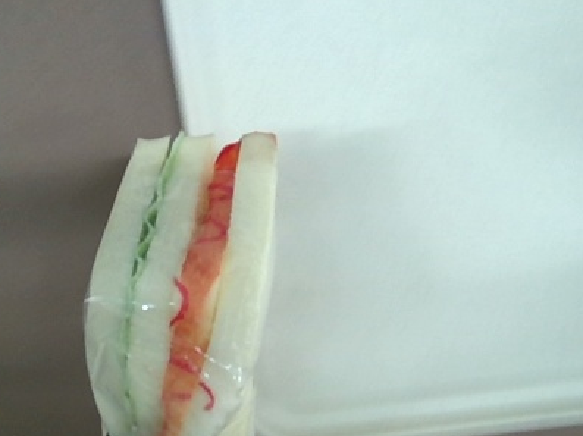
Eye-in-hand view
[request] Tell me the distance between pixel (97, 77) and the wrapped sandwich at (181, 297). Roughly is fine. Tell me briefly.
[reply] Looks like 134 mm.
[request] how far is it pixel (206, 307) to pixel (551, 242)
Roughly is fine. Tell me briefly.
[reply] That's roughly 181 mm.
